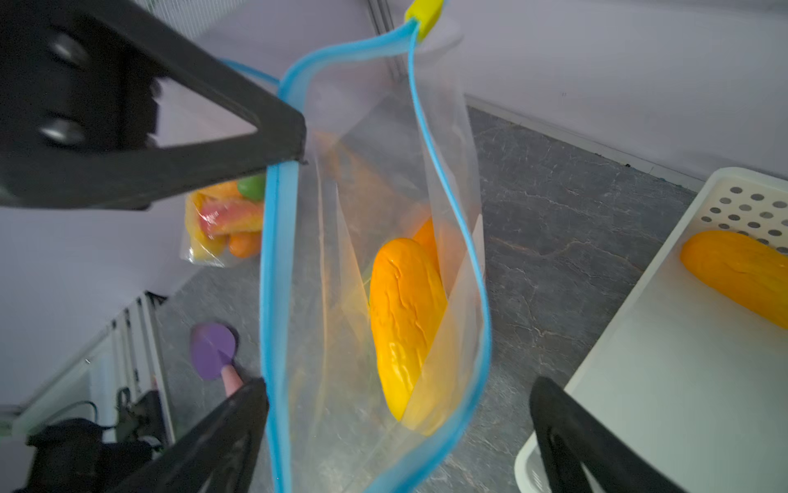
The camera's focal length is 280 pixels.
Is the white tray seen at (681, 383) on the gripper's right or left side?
right

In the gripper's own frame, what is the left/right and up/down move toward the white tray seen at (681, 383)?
Right 10.5 inches, down 5.5 inches.

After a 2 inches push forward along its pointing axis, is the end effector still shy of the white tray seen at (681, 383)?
Yes.

